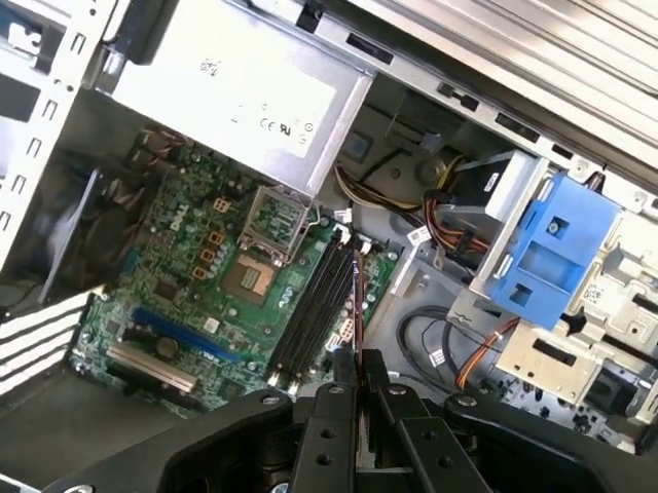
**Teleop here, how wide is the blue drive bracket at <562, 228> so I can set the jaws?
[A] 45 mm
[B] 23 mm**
A

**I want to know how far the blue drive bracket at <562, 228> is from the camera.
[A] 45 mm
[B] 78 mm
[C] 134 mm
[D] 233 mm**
D

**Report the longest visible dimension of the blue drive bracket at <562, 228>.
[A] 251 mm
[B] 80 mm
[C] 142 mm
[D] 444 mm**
B

